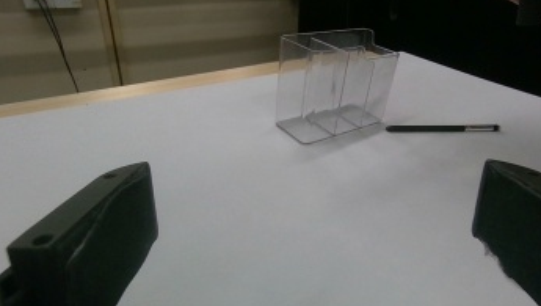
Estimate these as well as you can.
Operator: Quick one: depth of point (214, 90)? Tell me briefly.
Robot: Relative to the camera, point (214, 90) sits at a depth of 18.5 inches.
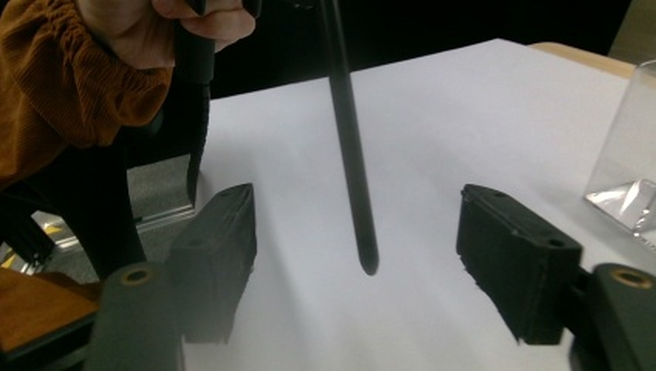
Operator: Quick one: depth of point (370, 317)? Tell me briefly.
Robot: Relative to the camera, point (370, 317) sits at a depth of 7.9 inches.
